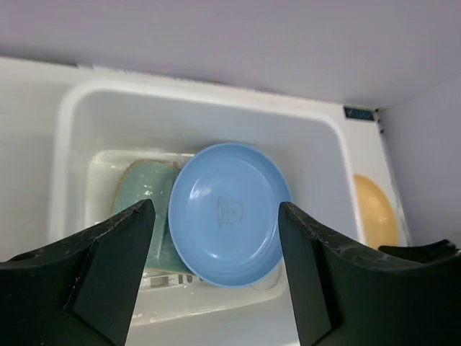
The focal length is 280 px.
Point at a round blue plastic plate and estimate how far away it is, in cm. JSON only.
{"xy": [227, 194], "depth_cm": 40.2}
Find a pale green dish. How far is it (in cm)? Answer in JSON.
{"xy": [148, 179], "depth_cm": 36.2}
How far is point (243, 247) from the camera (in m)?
0.40
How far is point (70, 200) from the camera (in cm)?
25.8
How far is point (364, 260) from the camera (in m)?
0.07
